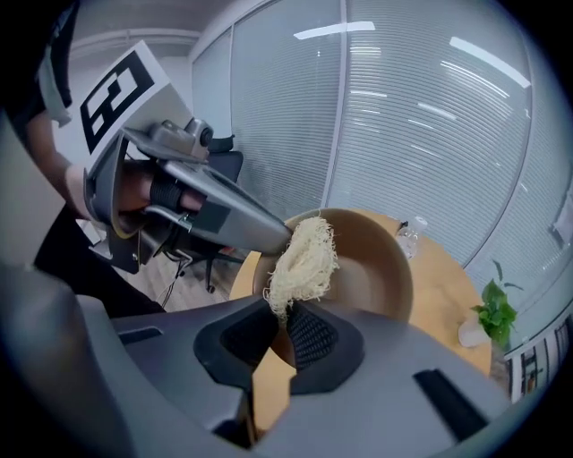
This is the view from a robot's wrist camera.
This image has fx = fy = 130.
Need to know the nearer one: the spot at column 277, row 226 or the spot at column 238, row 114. the spot at column 277, row 226
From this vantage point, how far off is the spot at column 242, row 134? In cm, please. roughly 113.3 cm
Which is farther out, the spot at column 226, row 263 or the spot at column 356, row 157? the spot at column 226, row 263
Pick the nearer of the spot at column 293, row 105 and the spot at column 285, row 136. the spot at column 293, row 105
